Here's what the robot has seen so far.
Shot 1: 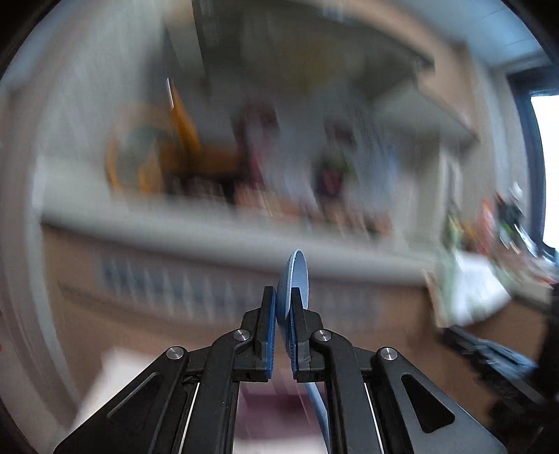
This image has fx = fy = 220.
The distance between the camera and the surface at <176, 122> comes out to 33.0 centimetres.
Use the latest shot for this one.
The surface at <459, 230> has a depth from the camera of 78.3 centimetres.
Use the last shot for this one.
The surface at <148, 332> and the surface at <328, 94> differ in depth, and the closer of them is the surface at <148, 332>.
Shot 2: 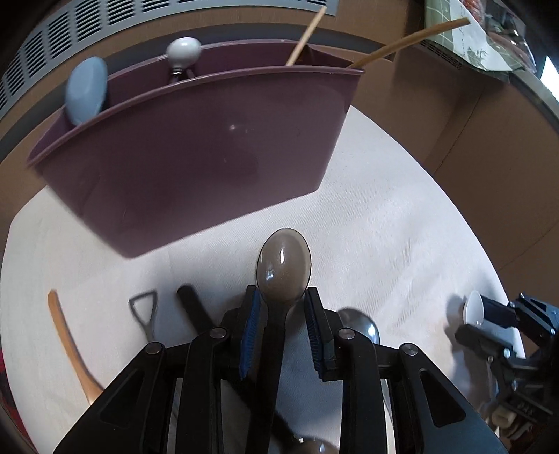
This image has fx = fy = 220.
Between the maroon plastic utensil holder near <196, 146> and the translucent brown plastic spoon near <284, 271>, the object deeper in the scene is the translucent brown plastic spoon.
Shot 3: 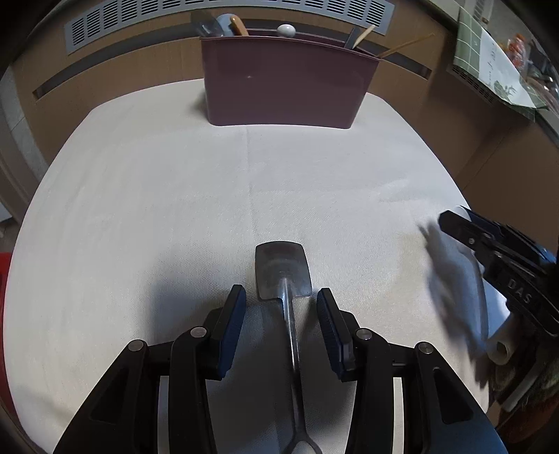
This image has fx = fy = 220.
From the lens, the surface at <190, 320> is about 11.1 centimetres away.
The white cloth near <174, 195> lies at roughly 15.4 centimetres from the camera.
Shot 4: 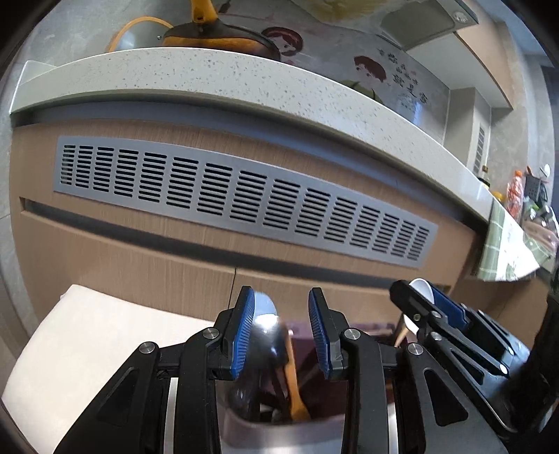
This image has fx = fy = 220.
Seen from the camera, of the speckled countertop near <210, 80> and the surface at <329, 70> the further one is the surface at <329, 70>.
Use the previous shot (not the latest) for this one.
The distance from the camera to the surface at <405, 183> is 20.0 centimetres.
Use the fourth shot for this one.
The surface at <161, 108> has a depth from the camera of 17.6 centimetres.
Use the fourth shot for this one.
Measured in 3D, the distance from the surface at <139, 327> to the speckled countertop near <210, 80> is 29.4 centimetres.
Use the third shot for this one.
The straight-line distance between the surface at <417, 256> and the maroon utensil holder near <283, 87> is 20.2 centimetres.
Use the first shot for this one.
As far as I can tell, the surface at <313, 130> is 89.9 centimetres from the camera.
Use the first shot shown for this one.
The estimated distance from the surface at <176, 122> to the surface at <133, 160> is 44.5 centimetres.
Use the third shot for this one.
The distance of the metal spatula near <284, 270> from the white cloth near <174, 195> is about 10.5 centimetres.
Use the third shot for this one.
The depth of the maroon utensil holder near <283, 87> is 17.9 centimetres.
